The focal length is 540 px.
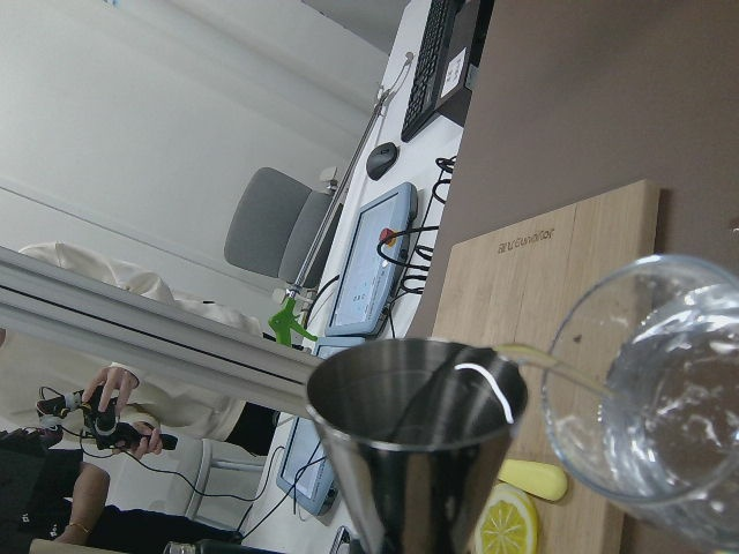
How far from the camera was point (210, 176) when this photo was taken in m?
2.511

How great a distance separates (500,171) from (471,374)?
0.460 m

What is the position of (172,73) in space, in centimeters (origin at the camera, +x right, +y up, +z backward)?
(-90.0, 94.3, -244.4)

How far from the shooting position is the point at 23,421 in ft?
4.044

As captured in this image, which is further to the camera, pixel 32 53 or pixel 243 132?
pixel 243 132

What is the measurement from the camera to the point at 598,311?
0.153 metres

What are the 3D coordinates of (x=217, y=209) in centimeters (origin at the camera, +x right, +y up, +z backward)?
(-71.3, 33.1, -251.2)

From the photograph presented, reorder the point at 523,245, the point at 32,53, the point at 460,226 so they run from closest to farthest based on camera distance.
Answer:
the point at 523,245, the point at 460,226, the point at 32,53

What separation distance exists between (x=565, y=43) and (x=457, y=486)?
0.567m

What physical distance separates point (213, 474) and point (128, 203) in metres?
1.195

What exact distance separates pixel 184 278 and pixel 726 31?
2299 millimetres

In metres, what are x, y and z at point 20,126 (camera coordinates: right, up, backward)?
(-1.402, 0.617, -2.142)

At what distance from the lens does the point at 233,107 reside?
101.39 inches

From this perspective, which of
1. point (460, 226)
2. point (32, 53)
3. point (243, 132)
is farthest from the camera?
point (243, 132)

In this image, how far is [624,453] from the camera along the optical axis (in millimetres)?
144

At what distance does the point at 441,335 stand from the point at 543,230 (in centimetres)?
15.1

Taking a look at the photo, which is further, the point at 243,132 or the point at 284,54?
the point at 243,132

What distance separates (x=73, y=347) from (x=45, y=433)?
700 millimetres

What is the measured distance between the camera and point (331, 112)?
2.568 m

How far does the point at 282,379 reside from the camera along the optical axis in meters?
0.530

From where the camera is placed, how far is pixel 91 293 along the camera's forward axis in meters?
0.466

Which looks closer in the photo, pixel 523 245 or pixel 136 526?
pixel 523 245

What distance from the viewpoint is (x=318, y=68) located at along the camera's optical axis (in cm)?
241.3
